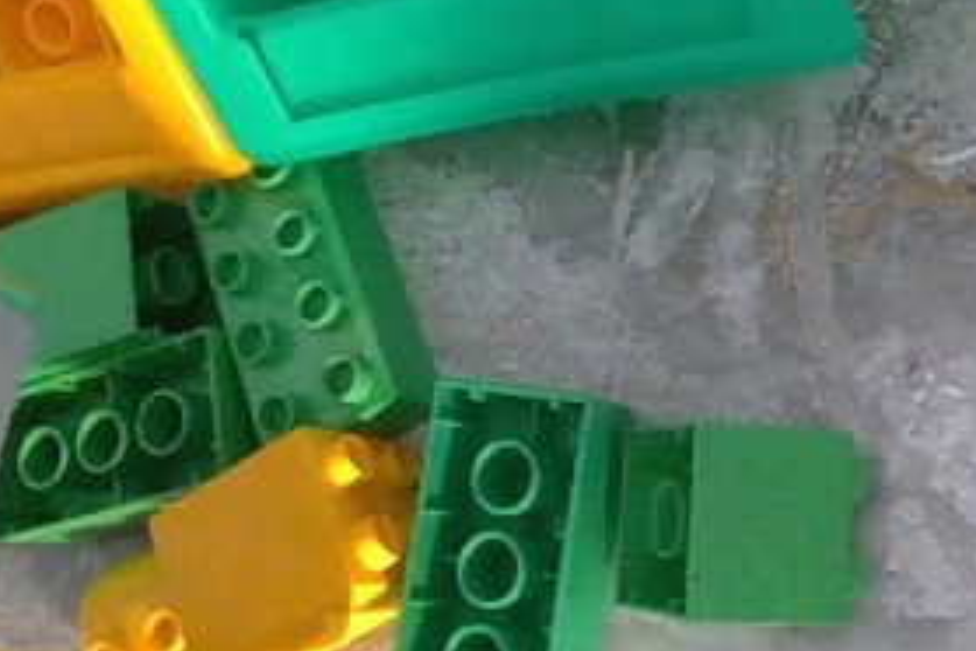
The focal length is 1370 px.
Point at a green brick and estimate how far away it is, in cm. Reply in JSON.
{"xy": [501, 638], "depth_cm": 23.3}
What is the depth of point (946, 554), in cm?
22.9
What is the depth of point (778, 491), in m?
0.219
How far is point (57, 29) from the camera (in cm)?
30.1
